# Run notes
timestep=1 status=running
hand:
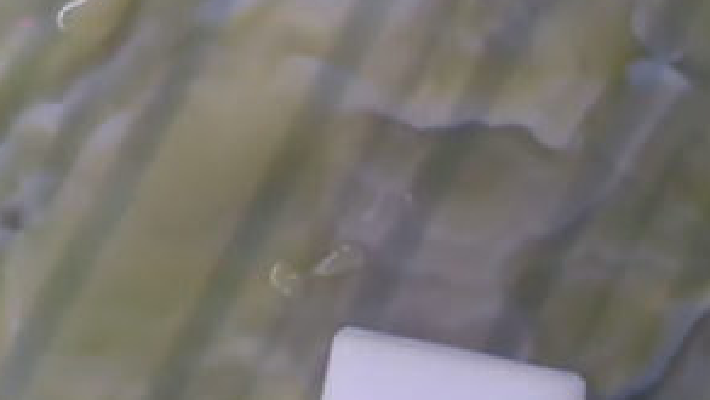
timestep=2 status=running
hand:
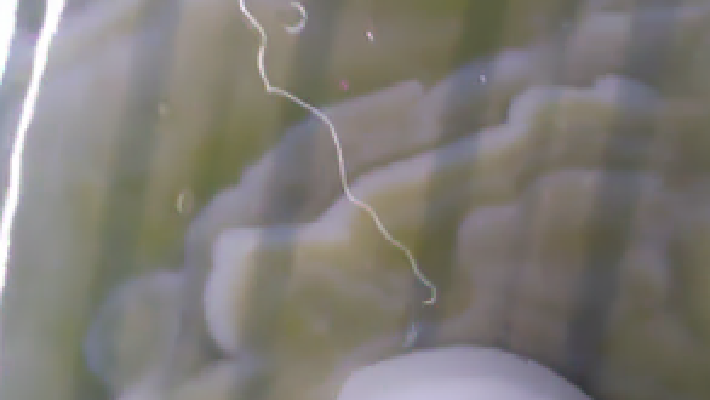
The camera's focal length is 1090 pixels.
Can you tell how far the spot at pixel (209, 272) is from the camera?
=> 28.1 cm
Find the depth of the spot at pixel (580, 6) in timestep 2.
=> 25.8 cm
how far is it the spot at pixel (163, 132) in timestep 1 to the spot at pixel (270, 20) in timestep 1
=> 4.5 cm
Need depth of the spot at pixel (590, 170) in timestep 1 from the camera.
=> 31.3 cm
